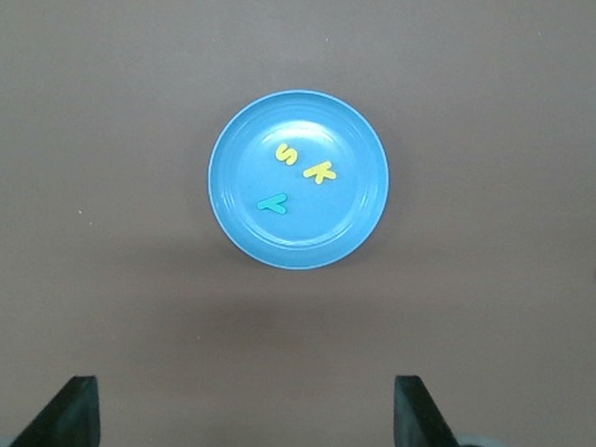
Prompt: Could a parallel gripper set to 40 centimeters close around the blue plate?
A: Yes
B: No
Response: A

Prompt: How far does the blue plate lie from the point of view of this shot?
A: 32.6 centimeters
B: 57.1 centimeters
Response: B

